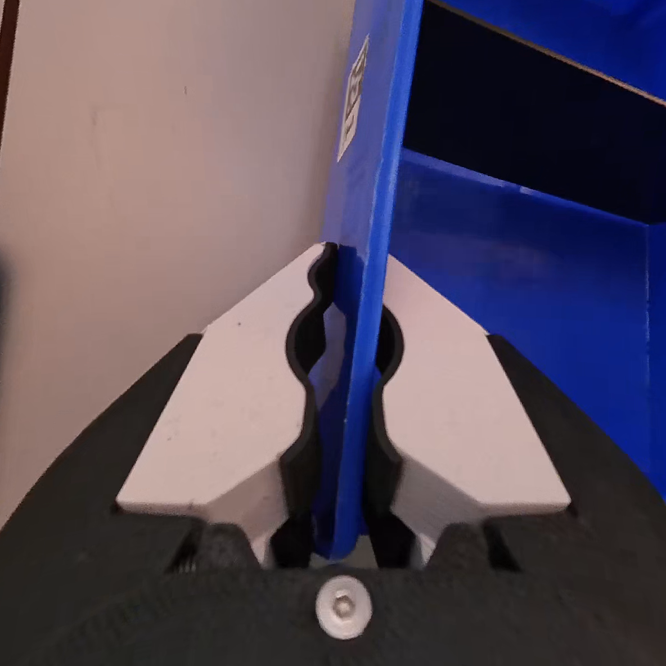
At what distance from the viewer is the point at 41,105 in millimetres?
213

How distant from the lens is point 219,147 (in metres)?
0.233

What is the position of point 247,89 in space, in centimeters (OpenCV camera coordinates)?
(-4.7, -13.7, 24.3)

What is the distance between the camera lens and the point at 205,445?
74 millimetres

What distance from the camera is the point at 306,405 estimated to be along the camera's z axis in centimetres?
8.0

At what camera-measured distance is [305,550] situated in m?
0.152

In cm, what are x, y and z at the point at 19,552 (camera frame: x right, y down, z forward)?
(-4.0, 2.7, 6.2)

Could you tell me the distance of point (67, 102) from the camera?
216mm

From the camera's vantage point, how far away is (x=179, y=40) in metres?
0.238

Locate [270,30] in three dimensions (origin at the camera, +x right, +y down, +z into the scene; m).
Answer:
(-0.036, -0.180, 0.254)

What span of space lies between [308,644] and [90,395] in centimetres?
17.9

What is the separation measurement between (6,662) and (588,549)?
0.224 ft

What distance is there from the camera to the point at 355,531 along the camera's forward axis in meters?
0.095

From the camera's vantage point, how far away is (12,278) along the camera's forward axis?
198 mm
